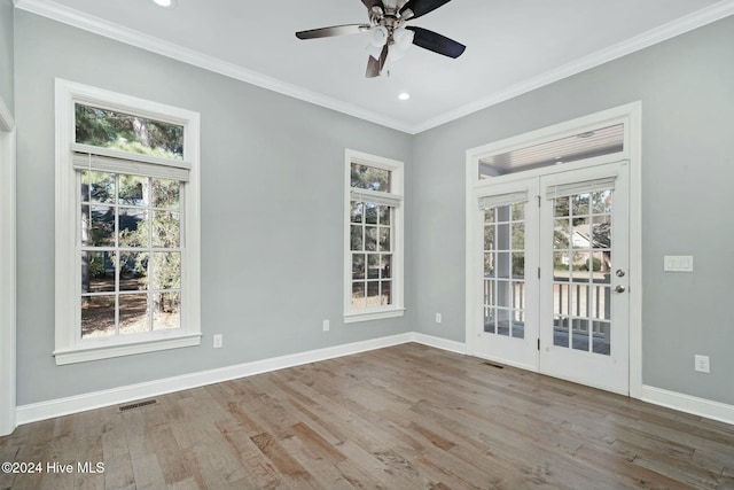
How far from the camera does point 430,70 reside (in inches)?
141

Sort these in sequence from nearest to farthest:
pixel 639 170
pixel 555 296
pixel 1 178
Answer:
pixel 1 178, pixel 639 170, pixel 555 296

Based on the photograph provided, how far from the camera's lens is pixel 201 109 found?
340 cm

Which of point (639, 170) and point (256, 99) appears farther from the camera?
point (256, 99)

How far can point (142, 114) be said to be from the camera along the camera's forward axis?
3.14 metres

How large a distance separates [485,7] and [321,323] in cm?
349

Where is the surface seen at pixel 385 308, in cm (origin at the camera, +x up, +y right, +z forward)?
(-89, 27, 488)

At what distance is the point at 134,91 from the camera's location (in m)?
3.06

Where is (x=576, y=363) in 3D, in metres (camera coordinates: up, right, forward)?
(-1.17, 2.08, 3.45)

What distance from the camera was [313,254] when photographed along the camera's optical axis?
13.6 ft

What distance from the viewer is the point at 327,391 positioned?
3199 millimetres

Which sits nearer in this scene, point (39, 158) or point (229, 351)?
point (39, 158)

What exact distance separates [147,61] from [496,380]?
4.47m

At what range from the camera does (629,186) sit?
3127 mm

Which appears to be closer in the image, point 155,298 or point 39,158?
point 39,158

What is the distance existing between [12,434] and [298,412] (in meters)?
1.95

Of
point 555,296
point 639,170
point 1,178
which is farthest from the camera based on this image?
point 555,296

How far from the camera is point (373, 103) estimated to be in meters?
4.41

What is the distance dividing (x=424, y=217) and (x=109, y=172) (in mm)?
3672

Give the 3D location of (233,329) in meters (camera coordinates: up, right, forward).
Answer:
(-0.87, -1.36, 3.54)

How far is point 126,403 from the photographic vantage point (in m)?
2.91

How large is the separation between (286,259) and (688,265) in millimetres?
3693

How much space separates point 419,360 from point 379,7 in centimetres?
354
